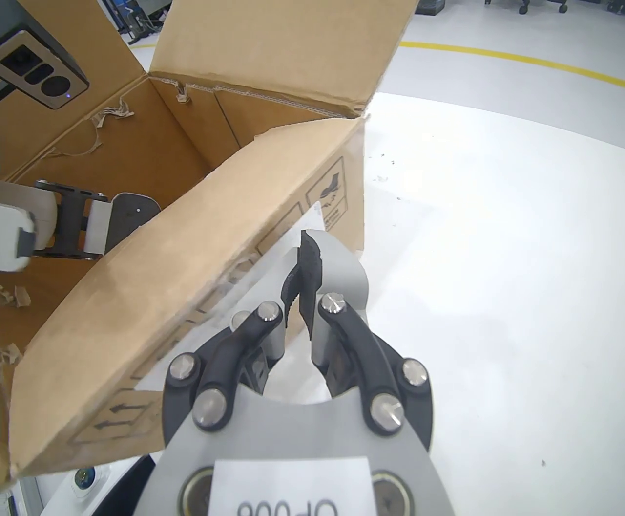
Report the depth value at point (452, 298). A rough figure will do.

9 inches.

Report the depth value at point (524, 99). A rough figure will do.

45 inches.

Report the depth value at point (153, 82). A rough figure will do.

11 inches.

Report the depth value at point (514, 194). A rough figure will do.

10 inches.

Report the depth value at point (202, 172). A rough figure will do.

15 inches.

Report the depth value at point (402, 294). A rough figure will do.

9 inches.

